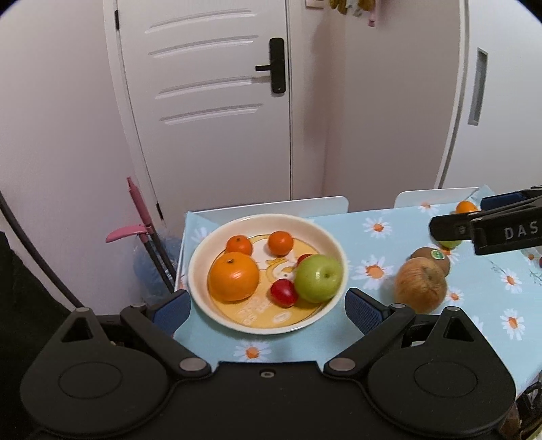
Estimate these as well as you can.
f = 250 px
[request] How far is pixel (111,219) from me, looking through this camera (cm)? Return JSON.
[reply] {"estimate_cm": 91.4}
[request] Find the distance between pixel (142,204) and the camera. Answer in cm. Return JSON.
[reply] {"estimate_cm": 47.1}
[request] How much depth separates pixel (365,213) from pixel (322,96) (cm)? Return JSON.
[reply] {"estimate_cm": 64.3}
[request] what is distance of pixel (292,161) to the camera
Answer in cm. Return JSON.
[reply] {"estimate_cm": 130.2}
[request] the depth at pixel (217,188) (cm)? Return JSON.
[reply] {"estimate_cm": 134.3}
[request] What's the z-distance of pixel (224,141) from the camera (cm)? Return JSON.
[reply] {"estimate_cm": 117.4}
